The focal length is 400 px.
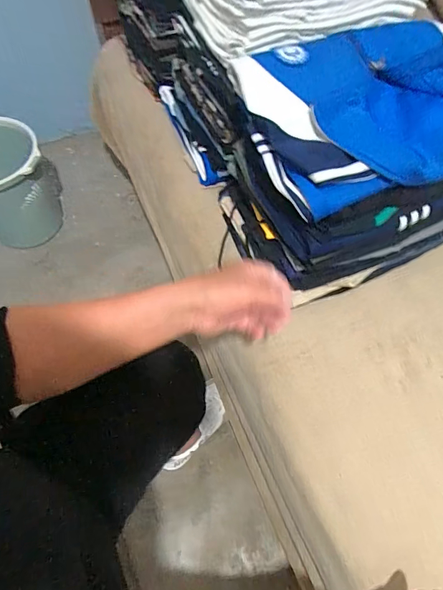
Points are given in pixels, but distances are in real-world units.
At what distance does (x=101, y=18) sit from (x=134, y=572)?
1310 mm

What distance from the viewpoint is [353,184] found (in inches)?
18.99

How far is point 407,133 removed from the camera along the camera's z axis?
1.698 feet

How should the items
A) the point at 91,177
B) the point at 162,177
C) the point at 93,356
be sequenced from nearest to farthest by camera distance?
the point at 93,356 < the point at 162,177 < the point at 91,177

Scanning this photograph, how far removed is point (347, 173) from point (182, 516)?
2.434 ft

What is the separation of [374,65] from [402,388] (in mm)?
450

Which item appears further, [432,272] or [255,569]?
[255,569]

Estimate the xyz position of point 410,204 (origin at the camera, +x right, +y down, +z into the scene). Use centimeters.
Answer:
(25.2, -11.6, 52.8)

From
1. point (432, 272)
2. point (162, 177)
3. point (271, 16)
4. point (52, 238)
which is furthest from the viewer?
point (52, 238)

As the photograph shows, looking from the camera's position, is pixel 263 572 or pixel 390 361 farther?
pixel 263 572

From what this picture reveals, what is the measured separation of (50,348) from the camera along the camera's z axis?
406 mm

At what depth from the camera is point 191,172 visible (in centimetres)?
81.8

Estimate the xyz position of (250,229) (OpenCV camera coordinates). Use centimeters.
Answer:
(5.0, -10.3, 67.0)

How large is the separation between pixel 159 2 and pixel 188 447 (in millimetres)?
901

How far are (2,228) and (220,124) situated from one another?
723mm

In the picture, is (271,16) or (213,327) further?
(271,16)

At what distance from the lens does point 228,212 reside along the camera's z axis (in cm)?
72.6

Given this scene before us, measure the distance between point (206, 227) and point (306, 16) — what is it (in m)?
0.35

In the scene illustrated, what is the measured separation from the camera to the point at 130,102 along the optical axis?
3.359 feet

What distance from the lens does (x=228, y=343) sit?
67.6 cm

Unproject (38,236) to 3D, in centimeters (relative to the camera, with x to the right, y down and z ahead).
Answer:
(-51.3, -15.6, 115.5)

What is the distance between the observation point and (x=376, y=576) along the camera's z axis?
467 millimetres

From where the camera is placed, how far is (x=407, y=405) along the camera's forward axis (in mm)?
584
